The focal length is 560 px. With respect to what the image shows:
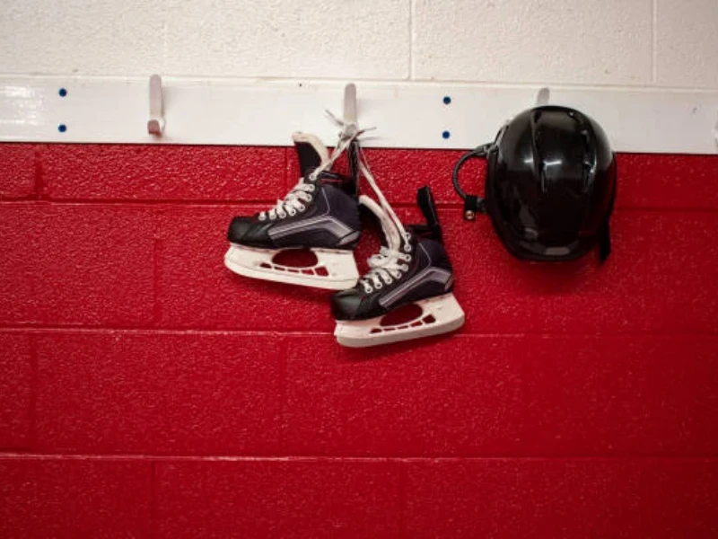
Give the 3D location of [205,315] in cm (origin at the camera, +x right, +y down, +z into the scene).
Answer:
(-33, 10, 121)

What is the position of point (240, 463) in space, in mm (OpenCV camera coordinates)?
(-257, 423, 1210)

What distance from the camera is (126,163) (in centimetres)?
121

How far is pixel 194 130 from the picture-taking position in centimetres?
120

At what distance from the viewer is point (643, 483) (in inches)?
49.7

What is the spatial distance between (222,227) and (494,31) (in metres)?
0.75

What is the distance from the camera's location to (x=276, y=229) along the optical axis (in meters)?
1.14

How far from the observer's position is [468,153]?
1210 mm

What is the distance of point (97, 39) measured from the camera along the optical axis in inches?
47.9

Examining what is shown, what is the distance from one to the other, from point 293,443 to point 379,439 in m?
0.19

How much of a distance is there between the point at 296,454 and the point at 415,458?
26 cm

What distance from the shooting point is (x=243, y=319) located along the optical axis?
3.99ft

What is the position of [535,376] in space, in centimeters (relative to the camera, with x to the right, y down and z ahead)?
(39, 24, 125)

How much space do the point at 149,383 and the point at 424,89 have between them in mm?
881

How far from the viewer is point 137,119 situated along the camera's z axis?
1.20 m

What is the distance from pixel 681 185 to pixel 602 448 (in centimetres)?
61

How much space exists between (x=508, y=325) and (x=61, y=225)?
1007mm

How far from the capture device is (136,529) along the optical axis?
3.96ft
